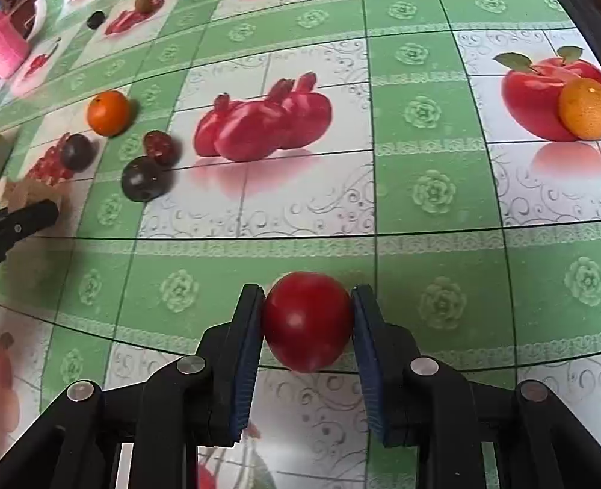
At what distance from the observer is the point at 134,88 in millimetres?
262

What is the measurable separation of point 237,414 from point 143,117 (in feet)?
0.76

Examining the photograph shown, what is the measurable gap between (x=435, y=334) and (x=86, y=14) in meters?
0.59

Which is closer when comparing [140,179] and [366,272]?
[366,272]

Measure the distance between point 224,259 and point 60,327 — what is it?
0.12m

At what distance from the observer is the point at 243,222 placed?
0.603 ft

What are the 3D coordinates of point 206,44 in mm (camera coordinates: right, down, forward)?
(-77, -157, 258)

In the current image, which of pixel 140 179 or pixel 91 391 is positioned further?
pixel 140 179

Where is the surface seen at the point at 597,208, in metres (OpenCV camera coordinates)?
(0.139, -0.012, 0.132)

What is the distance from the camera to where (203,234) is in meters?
0.19

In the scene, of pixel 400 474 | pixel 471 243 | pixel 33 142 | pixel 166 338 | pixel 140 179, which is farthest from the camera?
pixel 33 142

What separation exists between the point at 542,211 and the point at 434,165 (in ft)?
0.19

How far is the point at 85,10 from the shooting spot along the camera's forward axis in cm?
41.8

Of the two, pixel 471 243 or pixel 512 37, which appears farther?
pixel 512 37

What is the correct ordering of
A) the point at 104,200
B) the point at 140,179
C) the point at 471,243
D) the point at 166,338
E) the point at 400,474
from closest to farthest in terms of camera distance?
the point at 400,474, the point at 471,243, the point at 166,338, the point at 140,179, the point at 104,200

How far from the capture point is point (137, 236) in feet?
0.66

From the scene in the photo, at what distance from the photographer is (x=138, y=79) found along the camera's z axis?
0.27 m

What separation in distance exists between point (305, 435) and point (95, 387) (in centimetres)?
9.2

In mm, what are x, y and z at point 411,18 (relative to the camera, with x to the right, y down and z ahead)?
(76, -151, 209)

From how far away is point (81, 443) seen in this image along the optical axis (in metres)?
0.06

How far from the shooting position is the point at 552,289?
12.9cm

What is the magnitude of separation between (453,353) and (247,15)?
284 mm

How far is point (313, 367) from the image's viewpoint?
0.384 feet
